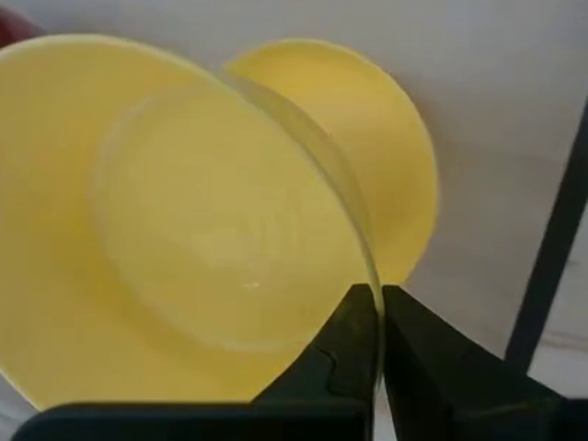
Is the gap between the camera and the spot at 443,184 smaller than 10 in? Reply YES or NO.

YES

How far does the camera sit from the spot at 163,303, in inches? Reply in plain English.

The spot at 163,303 is at a depth of 6.4 in.

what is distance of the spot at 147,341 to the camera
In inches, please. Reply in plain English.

Relative to the camera, the spot at 147,341 sits at a depth of 6.2 in.

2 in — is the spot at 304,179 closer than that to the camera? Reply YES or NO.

NO

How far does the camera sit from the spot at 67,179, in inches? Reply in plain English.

In this image, the depth of the spot at 67,179 is roughly 5.8 in.

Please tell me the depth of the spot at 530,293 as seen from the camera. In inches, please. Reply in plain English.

Relative to the camera, the spot at 530,293 sits at a depth of 7.6 in.

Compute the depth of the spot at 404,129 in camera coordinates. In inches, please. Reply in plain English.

The spot at 404,129 sits 8.7 in from the camera.

